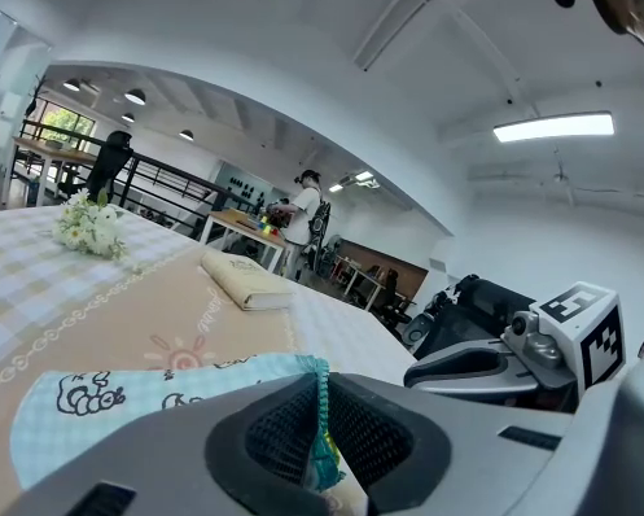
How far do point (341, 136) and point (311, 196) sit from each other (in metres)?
1.07

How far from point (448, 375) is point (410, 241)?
15.523ft

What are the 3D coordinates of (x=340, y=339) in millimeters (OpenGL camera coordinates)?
(47, -207, -472)

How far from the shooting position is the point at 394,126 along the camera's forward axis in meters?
2.71

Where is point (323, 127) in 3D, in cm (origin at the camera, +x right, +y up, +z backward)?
(2.2, 181.5, -249.5)

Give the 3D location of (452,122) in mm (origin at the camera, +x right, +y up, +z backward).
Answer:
(2091, 2239, -2537)

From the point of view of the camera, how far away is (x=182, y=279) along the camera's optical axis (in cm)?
36.4

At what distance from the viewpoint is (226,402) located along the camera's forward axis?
0.06 metres

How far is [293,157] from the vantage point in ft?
16.47

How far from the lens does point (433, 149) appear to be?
293.2 centimetres

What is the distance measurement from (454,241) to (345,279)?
9.714 feet

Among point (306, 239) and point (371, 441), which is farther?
point (306, 239)

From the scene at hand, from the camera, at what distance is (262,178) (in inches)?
193.85

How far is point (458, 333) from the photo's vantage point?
798 millimetres

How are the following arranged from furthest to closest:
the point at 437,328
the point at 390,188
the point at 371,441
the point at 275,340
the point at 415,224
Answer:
the point at 415,224
the point at 390,188
the point at 437,328
the point at 275,340
the point at 371,441

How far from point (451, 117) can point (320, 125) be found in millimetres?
2079

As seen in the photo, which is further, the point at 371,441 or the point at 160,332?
the point at 160,332

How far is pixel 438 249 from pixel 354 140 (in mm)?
2641

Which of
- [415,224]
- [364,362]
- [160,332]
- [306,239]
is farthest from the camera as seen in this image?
[415,224]

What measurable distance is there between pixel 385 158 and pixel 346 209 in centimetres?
313.2

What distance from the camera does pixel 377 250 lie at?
5.15m

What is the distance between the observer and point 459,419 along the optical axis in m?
0.04

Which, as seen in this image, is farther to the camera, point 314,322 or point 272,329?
point 314,322
